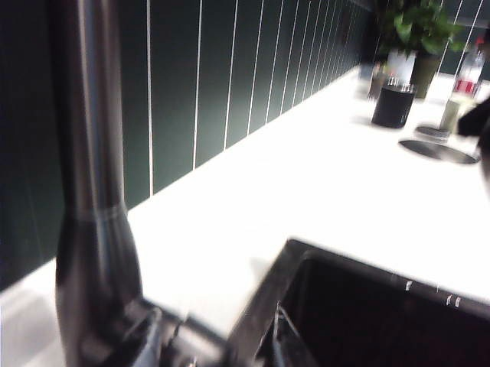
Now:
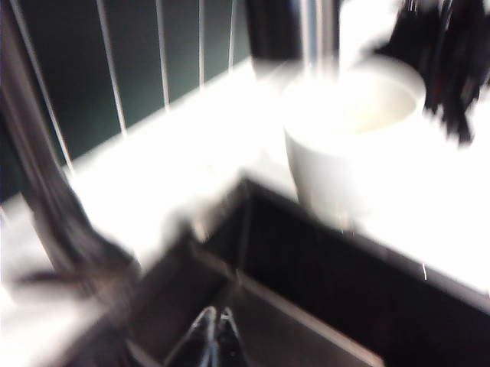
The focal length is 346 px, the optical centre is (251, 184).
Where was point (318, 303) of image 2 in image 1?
out of view
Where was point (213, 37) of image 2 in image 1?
[237, 87]
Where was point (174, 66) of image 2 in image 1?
[203, 110]
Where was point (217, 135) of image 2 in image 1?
[237, 199]
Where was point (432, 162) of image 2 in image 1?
[475, 212]
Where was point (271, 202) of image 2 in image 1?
[334, 265]
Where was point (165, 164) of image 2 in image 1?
[186, 233]
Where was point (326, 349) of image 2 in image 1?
out of view
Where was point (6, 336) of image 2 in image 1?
out of view
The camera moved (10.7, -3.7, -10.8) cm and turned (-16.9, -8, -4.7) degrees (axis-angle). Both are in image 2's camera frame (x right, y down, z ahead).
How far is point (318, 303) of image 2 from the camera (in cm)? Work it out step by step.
Match in image 1: out of view, so can't triangulate
Estimated depth ≈ 53.0 cm
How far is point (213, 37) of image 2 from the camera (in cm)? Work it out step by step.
Match in image 1: (237, 87)
Lens distortion: small
With the camera's turn undone = (237, 87) rotated by (16.9, 8, 4.7) degrees = (301, -37)
Parallax in x = 301 - 213 = 88 px
Pixels from centre = 301 - 251 = 50 px
Depth = (focal length * move right - pixels from centre * move ahead) / parallax = (346 * 10.7 - 50 * (-10.8)) / 88 = (3702.2 - (-540)) / 88 = 4242.2 / 88 = 48.2 cm
